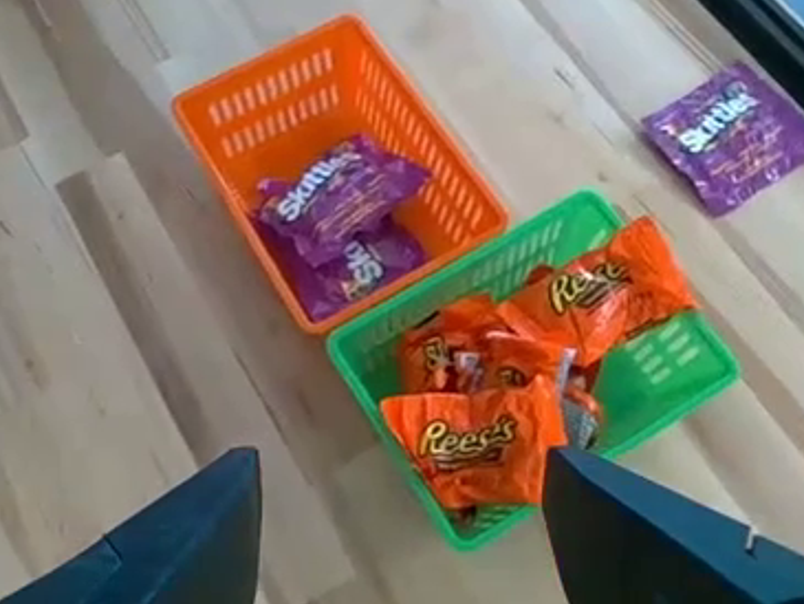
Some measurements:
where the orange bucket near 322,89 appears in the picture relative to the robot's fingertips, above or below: Above.
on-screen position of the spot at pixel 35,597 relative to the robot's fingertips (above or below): Below.
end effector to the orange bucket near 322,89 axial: 34 cm.
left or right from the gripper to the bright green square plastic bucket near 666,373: Right.
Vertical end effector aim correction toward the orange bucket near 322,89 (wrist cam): Up.
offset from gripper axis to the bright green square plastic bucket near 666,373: Right: 14 cm, down: 8 cm.
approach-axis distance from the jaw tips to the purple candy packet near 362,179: 30 cm.
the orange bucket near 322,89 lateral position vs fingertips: Left: 3 cm.
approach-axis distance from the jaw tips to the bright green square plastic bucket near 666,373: 23 cm.
